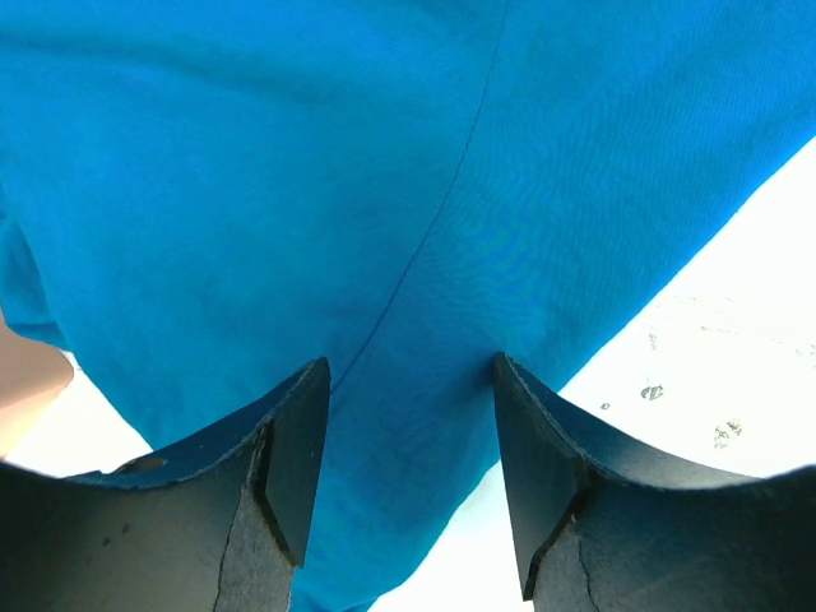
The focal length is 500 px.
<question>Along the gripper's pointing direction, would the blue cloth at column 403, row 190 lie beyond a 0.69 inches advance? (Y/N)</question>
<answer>Y</answer>
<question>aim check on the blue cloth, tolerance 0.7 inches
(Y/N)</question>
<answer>N</answer>
